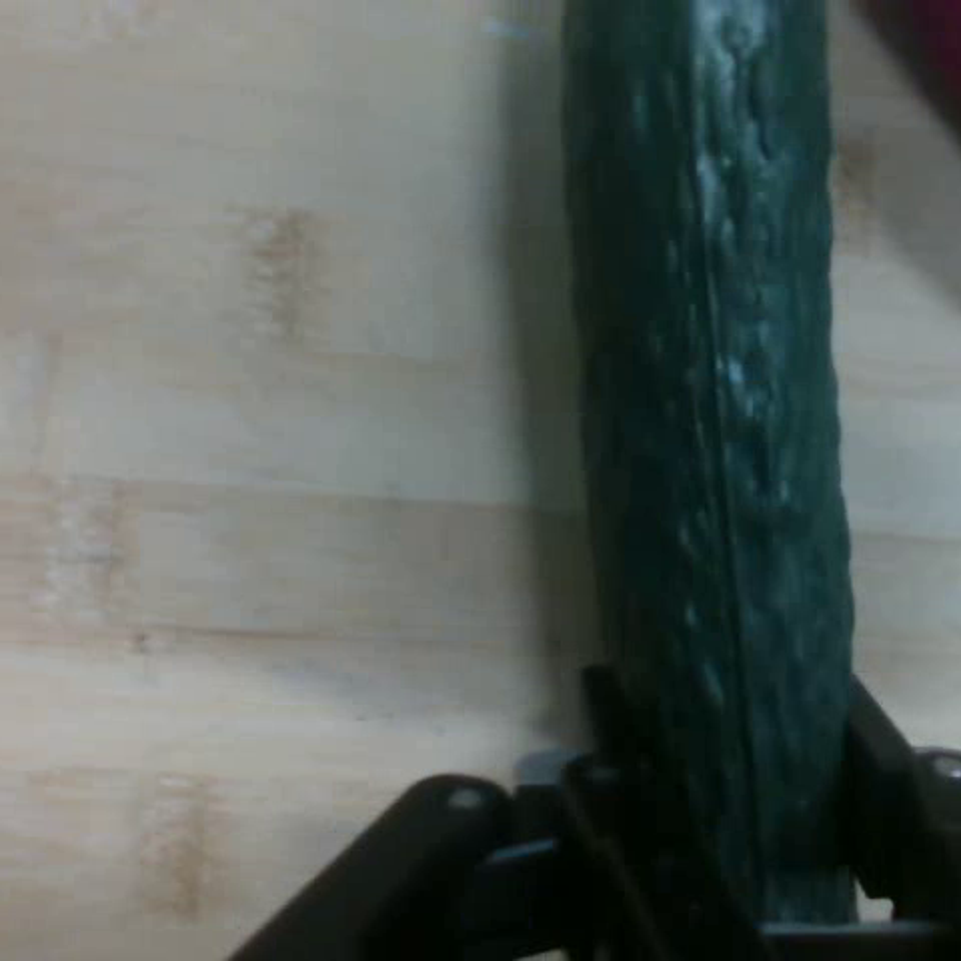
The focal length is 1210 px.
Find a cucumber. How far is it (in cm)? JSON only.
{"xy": [695, 99], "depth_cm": 14.1}
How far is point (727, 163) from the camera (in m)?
0.142
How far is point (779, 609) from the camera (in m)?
0.145
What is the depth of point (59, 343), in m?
0.197
